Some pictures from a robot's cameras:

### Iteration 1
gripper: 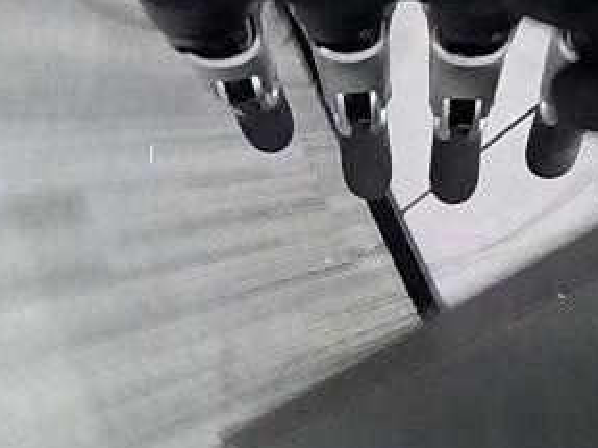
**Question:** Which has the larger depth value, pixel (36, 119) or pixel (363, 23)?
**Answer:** pixel (36, 119)

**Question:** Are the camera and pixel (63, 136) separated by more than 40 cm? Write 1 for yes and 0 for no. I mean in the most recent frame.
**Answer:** 1

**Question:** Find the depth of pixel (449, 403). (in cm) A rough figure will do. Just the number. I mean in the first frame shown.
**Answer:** 30


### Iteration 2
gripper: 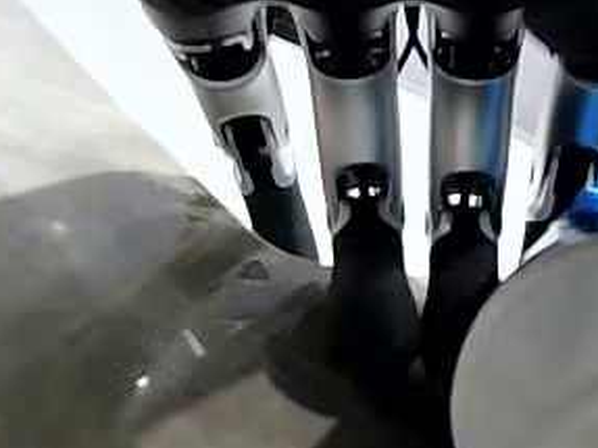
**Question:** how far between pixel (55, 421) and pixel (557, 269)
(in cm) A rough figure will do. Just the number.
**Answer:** 8


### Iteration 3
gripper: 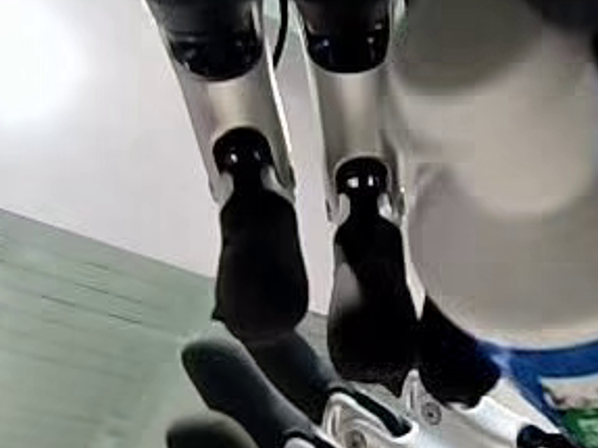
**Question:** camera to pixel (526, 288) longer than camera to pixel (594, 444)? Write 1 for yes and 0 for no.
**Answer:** 0

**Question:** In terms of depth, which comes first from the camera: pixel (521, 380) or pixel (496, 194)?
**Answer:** pixel (496, 194)

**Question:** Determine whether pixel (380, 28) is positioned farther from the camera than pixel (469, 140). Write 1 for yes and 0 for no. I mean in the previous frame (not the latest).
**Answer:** 0

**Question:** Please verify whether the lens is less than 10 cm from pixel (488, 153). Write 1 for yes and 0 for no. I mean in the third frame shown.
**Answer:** 1

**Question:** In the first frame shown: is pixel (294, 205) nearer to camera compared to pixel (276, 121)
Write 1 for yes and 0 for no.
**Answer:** 0

